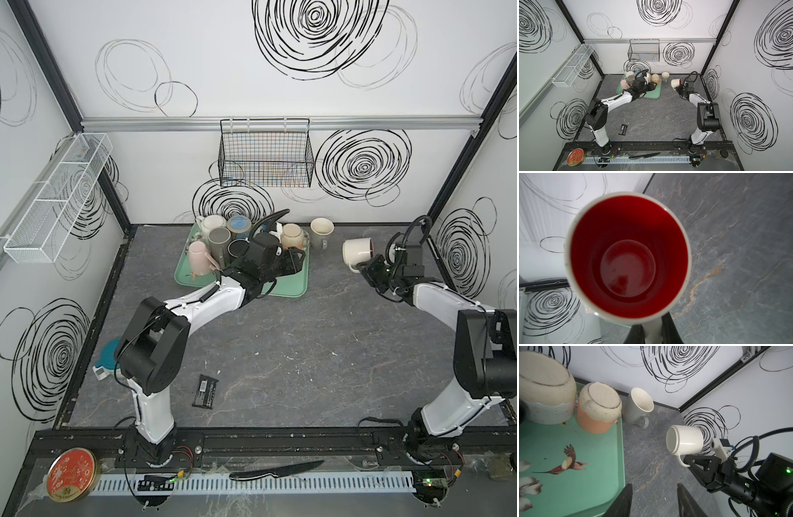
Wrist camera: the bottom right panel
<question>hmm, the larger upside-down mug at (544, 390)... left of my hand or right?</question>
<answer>left</answer>
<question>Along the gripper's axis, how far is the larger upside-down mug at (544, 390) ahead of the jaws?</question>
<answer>around 99 millimeters</answer>
